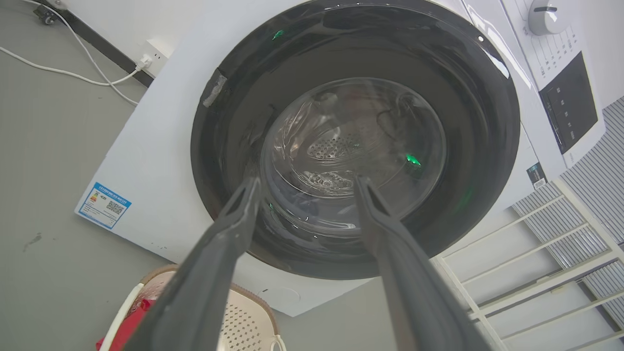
How far are the surface at (484,58) and the surface at (52,68) from each other, in centimeters? Return JSON. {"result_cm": 105.5}
How far are the surface at (187,75) and the surface at (488,98) from each other, in centimeters? Return JSON. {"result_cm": 42.8}
How far are the surface at (447,188) and the surface at (476,33) from each other, in centimeters? Return JSON. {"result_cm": 24.6}
between the surface at (447,188) and the surface at (52,68) which is further from camera
Return JSON. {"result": "surface at (52,68)"}
How far does the camera sit from the surface at (187,75), in centimeters? Return JSON. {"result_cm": 33.0}
